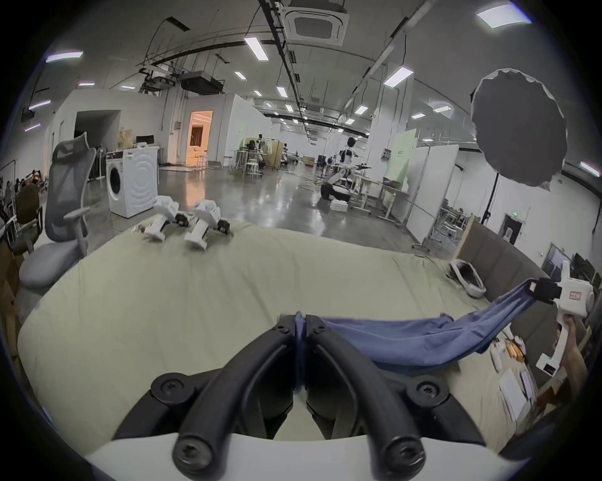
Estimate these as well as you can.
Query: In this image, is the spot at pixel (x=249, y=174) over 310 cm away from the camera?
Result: Yes.
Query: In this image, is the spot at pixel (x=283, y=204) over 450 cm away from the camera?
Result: No.
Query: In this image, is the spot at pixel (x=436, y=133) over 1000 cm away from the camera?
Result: No.
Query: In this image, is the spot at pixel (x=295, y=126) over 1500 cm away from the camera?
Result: No.
